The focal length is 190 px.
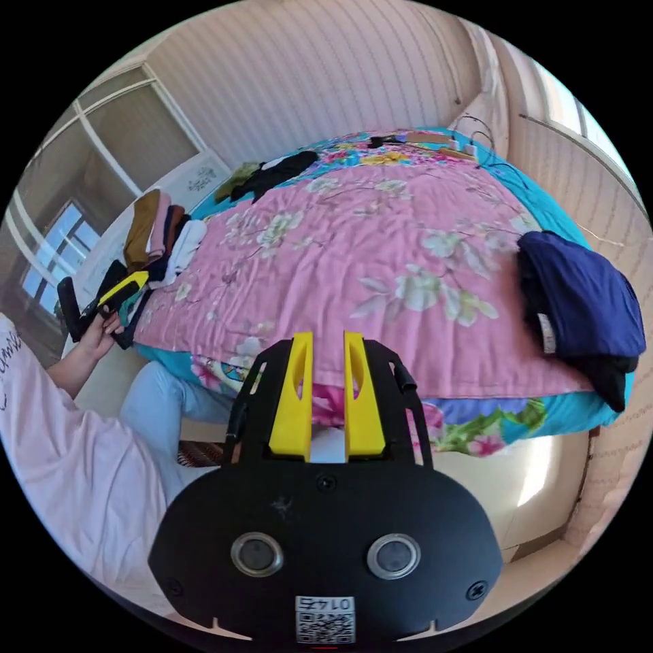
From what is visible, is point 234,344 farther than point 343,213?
No

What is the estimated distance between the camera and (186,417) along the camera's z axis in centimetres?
53.9

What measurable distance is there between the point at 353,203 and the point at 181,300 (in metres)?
0.63

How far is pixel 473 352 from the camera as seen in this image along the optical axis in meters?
0.22

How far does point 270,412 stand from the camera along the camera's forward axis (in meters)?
0.07

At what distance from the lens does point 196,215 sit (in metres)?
1.14

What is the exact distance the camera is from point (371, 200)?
446mm

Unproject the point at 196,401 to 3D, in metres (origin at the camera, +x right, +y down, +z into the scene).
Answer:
(-0.446, 0.239, 0.562)

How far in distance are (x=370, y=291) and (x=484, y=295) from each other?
0.19 meters

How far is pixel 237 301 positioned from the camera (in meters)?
0.43

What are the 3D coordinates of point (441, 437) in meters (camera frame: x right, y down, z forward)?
(0.181, 0.160, 0.238)

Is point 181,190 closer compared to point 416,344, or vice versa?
point 416,344

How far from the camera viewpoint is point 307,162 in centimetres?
82.0

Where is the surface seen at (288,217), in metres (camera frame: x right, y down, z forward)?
(-0.115, -0.372, 0.545)

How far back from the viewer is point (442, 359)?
0.23 m

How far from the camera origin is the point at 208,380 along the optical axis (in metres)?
0.43

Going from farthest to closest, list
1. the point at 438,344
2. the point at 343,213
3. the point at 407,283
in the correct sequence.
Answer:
the point at 343,213
the point at 407,283
the point at 438,344

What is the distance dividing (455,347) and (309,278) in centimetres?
28.1

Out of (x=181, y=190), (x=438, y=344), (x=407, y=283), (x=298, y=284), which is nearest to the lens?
(x=438, y=344)

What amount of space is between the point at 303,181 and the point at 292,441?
0.93 meters

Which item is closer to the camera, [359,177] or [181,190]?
[359,177]

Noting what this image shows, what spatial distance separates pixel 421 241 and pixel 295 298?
0.28 metres

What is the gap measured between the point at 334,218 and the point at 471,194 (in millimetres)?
405
